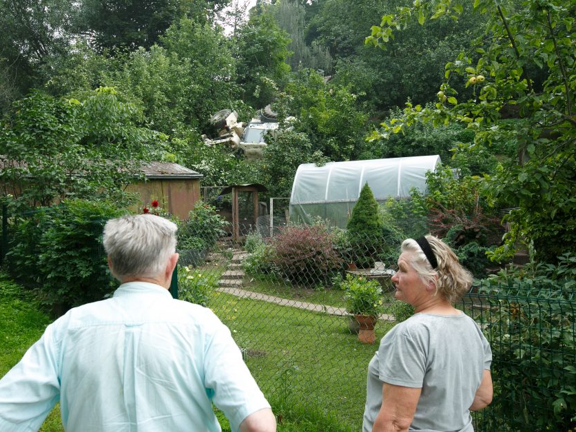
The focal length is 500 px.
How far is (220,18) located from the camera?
33.1m

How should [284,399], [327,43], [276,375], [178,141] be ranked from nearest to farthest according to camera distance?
[284,399] → [276,375] → [178,141] → [327,43]

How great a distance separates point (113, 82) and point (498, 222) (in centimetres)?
1641

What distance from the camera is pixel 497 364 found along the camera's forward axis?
9.48 ft

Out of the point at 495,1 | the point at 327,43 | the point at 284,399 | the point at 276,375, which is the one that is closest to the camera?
the point at 495,1

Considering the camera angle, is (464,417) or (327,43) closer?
(464,417)

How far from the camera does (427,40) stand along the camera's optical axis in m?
26.8

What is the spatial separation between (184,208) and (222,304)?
9490 mm

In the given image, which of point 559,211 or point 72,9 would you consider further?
point 72,9

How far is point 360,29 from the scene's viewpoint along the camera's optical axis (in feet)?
98.2

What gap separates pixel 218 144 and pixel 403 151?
8288 mm

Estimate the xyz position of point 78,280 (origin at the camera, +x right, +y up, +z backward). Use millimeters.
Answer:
(-2570, -796, -6075)

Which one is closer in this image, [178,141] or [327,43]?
[178,141]

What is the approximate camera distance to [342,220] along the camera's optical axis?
15.8 meters

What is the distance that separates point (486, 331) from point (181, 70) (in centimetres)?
2298

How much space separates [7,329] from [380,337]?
468 cm

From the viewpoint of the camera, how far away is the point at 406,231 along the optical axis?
472 inches

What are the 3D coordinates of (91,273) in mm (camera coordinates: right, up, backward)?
(-2328, -679, -5874)

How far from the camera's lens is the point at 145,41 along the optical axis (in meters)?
30.4

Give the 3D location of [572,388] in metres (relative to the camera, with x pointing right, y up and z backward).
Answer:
(1.39, -0.84, -2.49)

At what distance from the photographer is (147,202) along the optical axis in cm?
1415

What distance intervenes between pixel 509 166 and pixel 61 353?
3.22 metres

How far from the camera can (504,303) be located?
9.73 feet
